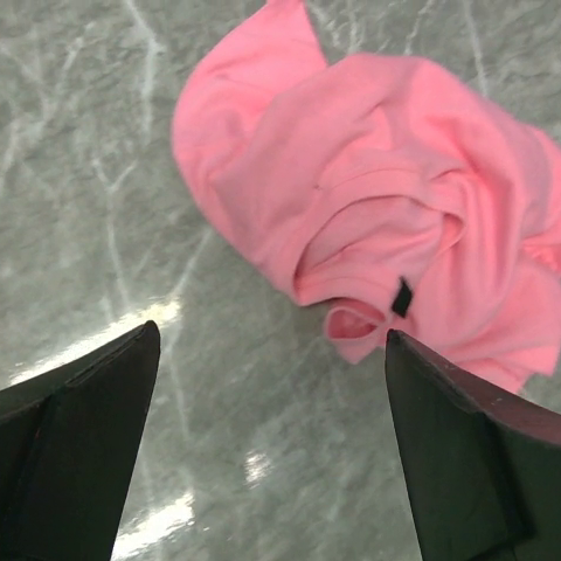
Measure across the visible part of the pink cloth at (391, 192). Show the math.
Physical size ≈ 16.9 cm
Opposite edges: (321, 301), (462, 84)
Size in pixels = √((462 − 321)² + (301 − 84)²) = 259 px
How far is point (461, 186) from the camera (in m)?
0.289
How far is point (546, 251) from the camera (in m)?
0.311
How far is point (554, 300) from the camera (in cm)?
29.7
